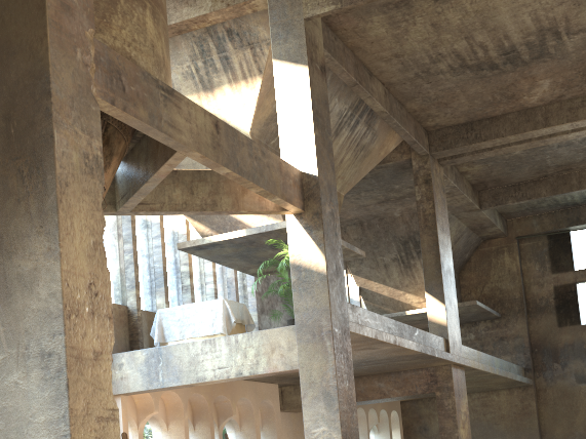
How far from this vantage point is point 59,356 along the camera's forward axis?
7084 mm

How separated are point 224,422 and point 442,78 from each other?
8.44 meters

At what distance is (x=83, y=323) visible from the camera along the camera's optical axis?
24.0 ft

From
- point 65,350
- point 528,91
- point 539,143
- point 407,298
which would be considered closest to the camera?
point 65,350

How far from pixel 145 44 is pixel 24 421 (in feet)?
17.5

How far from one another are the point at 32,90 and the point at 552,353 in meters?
23.6

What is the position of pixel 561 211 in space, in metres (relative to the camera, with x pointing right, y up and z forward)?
(8.64, 0.27, 28.91)

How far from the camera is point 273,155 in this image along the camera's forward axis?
44.4 ft

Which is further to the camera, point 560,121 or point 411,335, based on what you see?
point 560,121

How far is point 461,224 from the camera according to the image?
27.5 metres

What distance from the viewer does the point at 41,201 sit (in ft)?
24.5

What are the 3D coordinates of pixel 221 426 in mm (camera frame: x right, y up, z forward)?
(-1551, -4387, 18985)

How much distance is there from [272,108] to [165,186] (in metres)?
3.79

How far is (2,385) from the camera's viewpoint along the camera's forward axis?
23.8 ft

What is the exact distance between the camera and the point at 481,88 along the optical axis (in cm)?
1944

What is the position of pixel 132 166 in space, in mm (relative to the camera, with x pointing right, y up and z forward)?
(-2194, 695, 12930)

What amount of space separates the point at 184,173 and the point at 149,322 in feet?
15.4

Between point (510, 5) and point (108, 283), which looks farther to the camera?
point (510, 5)

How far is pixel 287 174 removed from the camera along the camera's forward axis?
13.9 meters

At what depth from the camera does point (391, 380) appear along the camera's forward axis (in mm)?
20578

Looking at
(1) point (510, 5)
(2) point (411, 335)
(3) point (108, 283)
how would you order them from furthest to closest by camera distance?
(2) point (411, 335), (1) point (510, 5), (3) point (108, 283)

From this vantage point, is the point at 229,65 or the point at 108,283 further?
the point at 229,65

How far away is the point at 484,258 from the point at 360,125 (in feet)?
37.9
